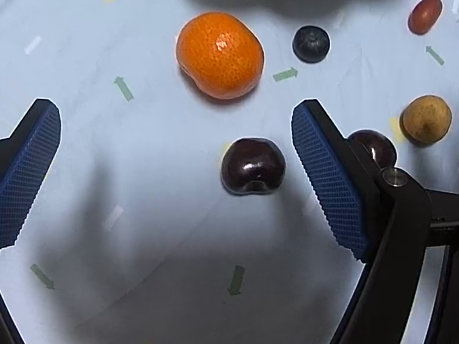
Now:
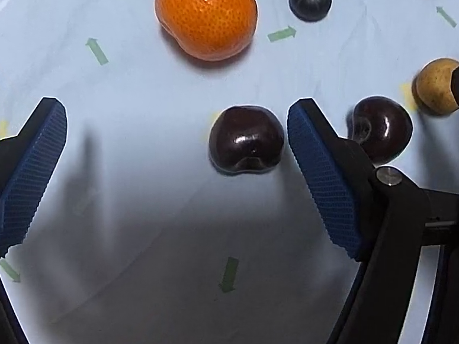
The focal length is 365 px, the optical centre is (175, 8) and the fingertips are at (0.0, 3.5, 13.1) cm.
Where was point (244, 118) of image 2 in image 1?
[251, 148]
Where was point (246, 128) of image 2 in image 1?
[252, 157]
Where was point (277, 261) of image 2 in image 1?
[278, 270]
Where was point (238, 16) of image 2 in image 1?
[248, 63]
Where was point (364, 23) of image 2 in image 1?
[359, 63]
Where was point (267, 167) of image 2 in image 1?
[270, 189]
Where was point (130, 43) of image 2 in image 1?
[152, 81]
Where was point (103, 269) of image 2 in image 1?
[123, 279]
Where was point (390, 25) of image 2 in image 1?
[383, 65]
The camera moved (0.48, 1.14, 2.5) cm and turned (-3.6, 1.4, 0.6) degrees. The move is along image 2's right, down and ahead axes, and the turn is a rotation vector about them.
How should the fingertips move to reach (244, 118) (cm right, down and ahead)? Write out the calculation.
Match in image 1: (251, 148)
Lens distortion: too large to triangulate
Depth by eye ≈ 13.2 cm
Right of the camera ≈ 2.6 cm
Down from the camera ≈ 4.2 cm
Offset = (right, down, depth) - fingertips = (2.6, 4.2, 13.2) - (0.0, 3.5, 13.1) = (2.6, 0.7, 0.1) cm
If I closed now, would that point be between the fingertips? maybe
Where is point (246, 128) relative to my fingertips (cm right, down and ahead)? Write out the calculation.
Match in image 1: (252, 157)
Lens distortion: too large to triangulate
Depth by eye ≈ 12.9 cm
Right of the camera ≈ 2.7 cm
Down from the camera ≈ 4.5 cm
Offset = (right, down, depth) - fingertips = (2.7, 4.5, 12.9) - (0.0, 3.5, 13.1) = (2.7, 1.0, -0.2) cm
If I closed now, would that point be between the fingertips? maybe
